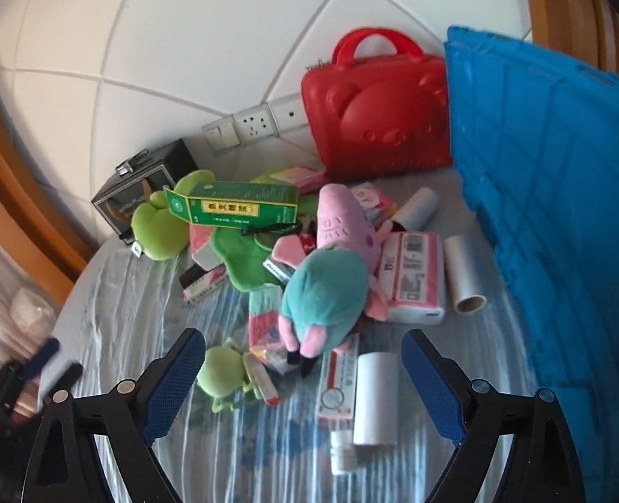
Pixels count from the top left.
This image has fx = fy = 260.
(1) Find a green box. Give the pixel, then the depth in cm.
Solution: (236, 209), 34.5 centimetres
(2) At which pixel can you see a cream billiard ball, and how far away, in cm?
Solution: I can't answer that: there isn't a cream billiard ball in the photo.
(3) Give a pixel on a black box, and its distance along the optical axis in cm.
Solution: (138, 196), 51.2 centimetres
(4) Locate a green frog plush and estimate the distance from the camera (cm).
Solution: (159, 226), 43.9 centimetres
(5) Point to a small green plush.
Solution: (221, 376)
